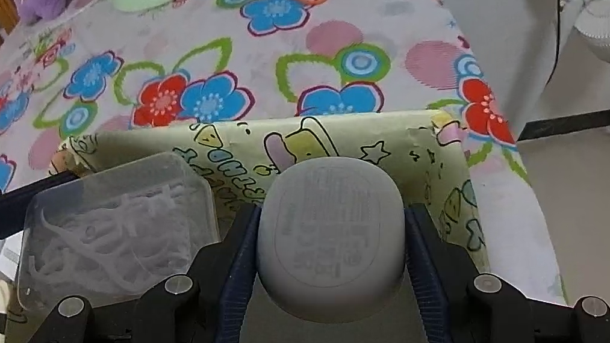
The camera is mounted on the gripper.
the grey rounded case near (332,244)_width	0.043 metres
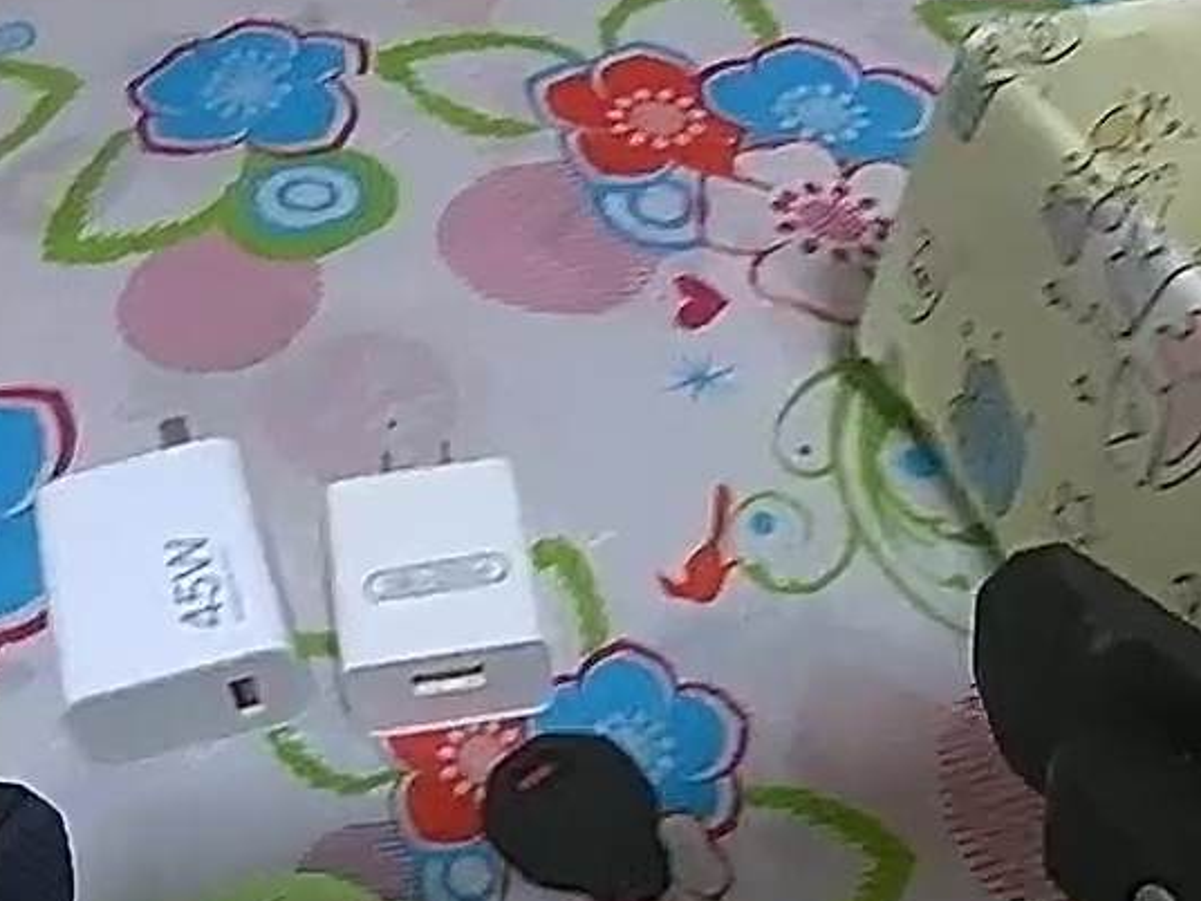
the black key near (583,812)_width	0.033 metres
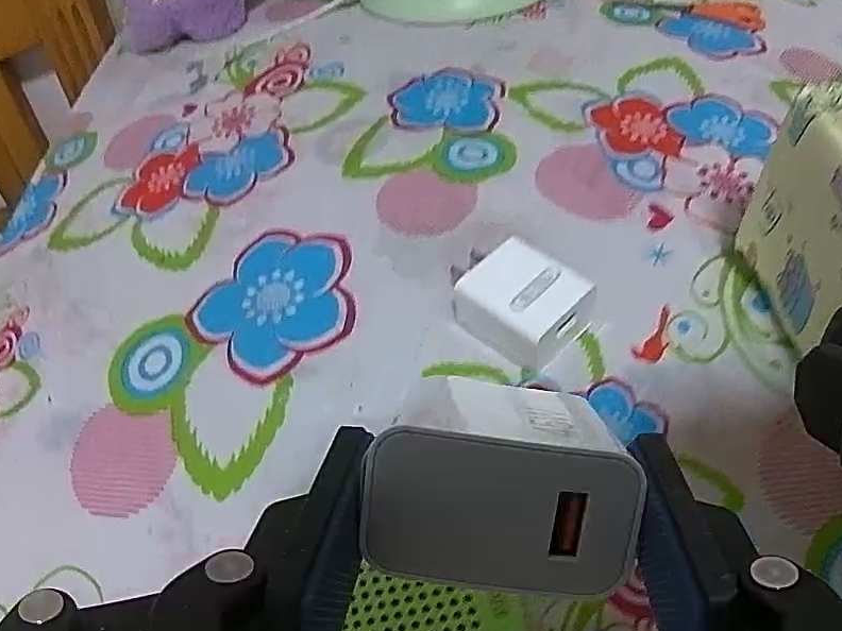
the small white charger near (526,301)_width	0.050 metres
